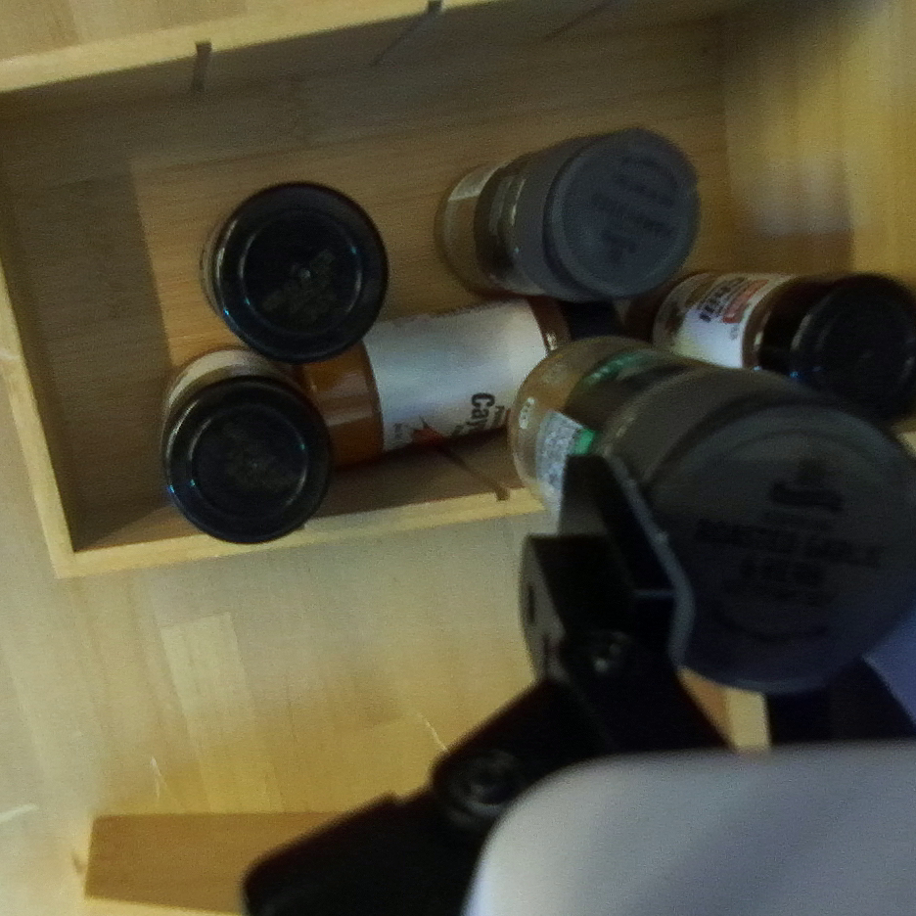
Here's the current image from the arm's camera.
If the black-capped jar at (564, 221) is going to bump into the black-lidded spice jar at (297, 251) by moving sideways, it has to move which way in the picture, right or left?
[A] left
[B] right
[A]
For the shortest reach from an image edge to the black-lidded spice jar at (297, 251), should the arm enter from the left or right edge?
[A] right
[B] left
[B]
